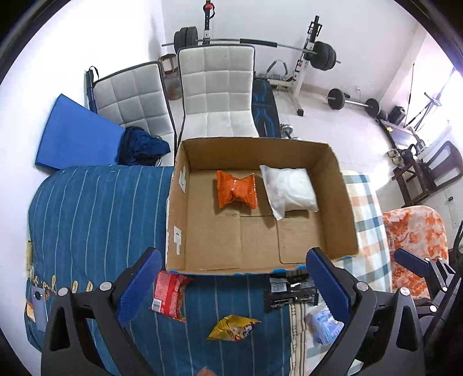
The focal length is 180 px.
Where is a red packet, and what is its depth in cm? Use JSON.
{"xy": [169, 294], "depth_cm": 29.5}
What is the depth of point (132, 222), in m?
0.374
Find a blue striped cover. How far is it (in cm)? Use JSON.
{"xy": [95, 217], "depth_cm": 36.1}
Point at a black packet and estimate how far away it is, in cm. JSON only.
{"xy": [288, 291], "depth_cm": 32.0}
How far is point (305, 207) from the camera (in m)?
0.367
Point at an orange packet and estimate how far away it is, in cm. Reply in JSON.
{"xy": [236, 189], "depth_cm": 36.8}
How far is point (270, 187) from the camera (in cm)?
37.7
